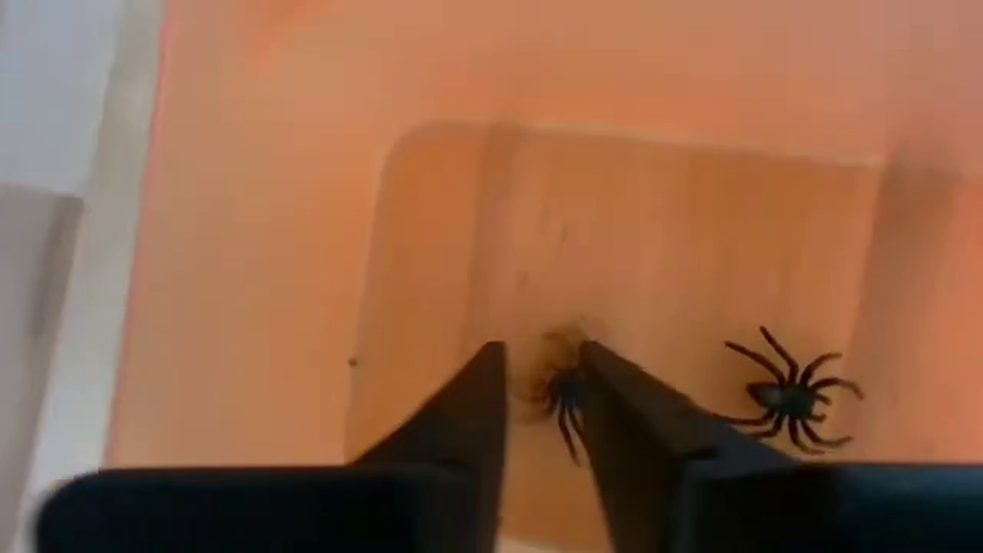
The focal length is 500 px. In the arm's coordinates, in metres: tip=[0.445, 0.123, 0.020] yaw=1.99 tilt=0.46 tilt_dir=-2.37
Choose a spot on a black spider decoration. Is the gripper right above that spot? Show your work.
Black spider decoration: at (564, 394)
Going straight down, the gripper lands at: (555, 353)
Gap right in the picture ≈ 0.002 m
Gap up in the picture ≈ -0.010 m
Picture right, in the arm's axes = (cos(yaw), sin(yaw)) = (cos(1.99), sin(1.99)) = (-0.407, 0.913)
Picture up, in the arm's axes = (-sin(yaw), cos(yaw)) = (-0.913, -0.407)
Move = gap right · picture right + gap up · picture up = 0.002 · (-0.407, 0.913) + (-0.010) · (-0.913, -0.407) = (0.008, 0.006) m
Goal = tip + move = (0.445, 0.123) + (0.008, 0.006) = (0.453, 0.129) m
Length of the move = √(0.008² + 0.006²) = 0.010 m
Lined up (within 0.02 m)? 0.010 < 0.02, so yes
